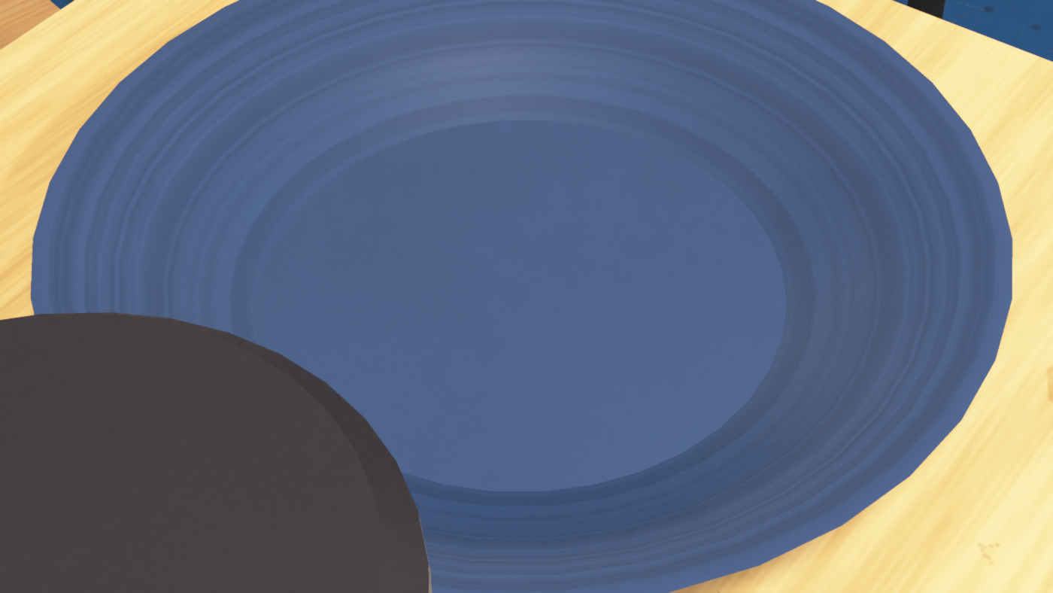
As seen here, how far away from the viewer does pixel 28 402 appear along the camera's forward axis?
7.06 inches

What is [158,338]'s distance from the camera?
18.5 cm

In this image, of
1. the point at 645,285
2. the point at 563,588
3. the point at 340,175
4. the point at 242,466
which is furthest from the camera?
the point at 340,175

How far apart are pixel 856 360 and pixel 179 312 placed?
4.68 inches

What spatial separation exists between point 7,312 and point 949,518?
0.571ft

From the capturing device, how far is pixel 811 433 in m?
0.305

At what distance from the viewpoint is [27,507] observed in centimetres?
17.0

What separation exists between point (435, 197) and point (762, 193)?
0.063 meters

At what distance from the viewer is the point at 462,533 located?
0.291 meters

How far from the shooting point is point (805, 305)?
1.097 ft

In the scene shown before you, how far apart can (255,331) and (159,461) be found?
0.525 feet

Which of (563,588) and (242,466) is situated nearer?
(242,466)

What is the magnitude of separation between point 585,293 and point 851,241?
0.050 metres

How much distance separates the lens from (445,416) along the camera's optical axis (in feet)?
1.045

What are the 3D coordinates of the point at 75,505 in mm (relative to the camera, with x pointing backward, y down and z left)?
(-170, 19, 42)

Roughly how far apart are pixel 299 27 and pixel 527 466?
11.4cm

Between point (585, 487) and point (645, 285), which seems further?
point (645, 285)

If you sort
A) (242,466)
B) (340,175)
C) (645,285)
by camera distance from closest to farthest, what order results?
(242,466)
(645,285)
(340,175)

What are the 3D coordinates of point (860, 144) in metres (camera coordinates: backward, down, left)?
(-0.351, -0.029, -0.063)

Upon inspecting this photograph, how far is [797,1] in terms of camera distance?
1.215 ft

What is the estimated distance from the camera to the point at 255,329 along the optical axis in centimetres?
33.3

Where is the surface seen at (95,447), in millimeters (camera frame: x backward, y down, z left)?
(-175, 14, 41)

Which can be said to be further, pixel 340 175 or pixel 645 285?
pixel 340 175
